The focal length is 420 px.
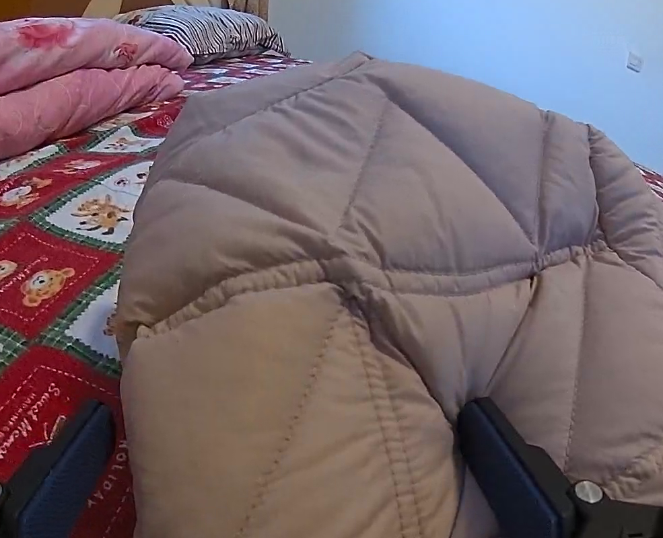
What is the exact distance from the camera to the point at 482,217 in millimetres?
116

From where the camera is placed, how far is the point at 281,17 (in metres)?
1.793

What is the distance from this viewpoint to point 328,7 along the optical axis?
1.746m

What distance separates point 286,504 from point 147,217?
0.295 feet

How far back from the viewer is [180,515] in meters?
0.070

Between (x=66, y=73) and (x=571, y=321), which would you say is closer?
(x=571, y=321)

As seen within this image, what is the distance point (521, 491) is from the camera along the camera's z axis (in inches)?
2.92

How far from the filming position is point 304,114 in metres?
0.125

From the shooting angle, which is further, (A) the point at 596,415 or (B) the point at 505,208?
(B) the point at 505,208

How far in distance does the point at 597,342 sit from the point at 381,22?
6.771 ft

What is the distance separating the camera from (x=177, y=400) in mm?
82

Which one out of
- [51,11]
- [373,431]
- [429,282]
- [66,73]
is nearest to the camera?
[373,431]

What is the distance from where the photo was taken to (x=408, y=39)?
178.4cm

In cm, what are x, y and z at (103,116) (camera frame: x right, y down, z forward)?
(-31.2, -21.8, 48.7)

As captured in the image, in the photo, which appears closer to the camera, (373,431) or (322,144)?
(373,431)

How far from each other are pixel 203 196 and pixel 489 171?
0.089 metres

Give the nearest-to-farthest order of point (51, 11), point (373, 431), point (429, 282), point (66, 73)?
point (373, 431), point (429, 282), point (66, 73), point (51, 11)

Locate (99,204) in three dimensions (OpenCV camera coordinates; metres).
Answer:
(-0.185, -0.054, 0.294)

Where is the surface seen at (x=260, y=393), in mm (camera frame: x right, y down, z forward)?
(-15, 26, 84)

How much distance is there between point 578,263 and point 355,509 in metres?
0.106

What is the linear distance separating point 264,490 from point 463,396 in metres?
0.059

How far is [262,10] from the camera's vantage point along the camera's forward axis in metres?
1.618

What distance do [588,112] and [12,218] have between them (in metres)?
2.352
